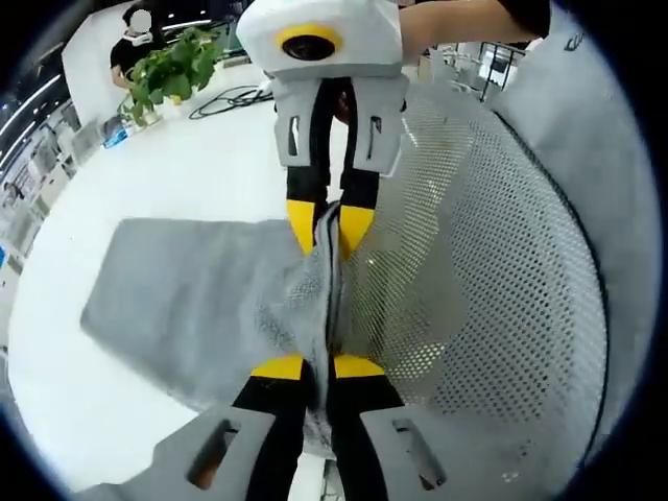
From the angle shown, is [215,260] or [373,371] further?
[215,260]

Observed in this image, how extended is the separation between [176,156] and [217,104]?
0.310 metres

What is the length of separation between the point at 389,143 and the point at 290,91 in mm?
71

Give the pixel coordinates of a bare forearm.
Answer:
(459, 21)

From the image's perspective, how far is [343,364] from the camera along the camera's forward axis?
92mm

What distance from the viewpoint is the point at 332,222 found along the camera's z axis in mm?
142

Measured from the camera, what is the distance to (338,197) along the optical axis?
0.279 m

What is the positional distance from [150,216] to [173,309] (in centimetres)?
17.8

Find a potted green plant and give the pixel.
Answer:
(168, 68)

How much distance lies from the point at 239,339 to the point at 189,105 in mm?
852

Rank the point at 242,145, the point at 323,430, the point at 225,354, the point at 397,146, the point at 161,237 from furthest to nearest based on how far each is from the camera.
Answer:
the point at 242,145 → the point at 161,237 → the point at 225,354 → the point at 397,146 → the point at 323,430

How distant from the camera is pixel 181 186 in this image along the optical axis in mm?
292

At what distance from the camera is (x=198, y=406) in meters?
0.134

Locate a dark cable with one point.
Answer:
(235,98)

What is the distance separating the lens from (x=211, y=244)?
0.229 meters

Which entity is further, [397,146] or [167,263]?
[167,263]

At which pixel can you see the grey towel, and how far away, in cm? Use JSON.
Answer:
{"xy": [198, 304], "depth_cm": 18.8}

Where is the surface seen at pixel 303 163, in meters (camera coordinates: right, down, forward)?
(-0.014, -0.058, 0.132)

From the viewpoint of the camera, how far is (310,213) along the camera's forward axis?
0.143 metres

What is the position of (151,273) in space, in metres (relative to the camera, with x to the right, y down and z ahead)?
(-0.209, 0.024, 0.205)

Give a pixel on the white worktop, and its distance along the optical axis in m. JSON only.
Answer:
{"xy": [188, 168], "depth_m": 0.319}

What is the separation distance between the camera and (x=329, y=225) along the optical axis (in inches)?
5.59
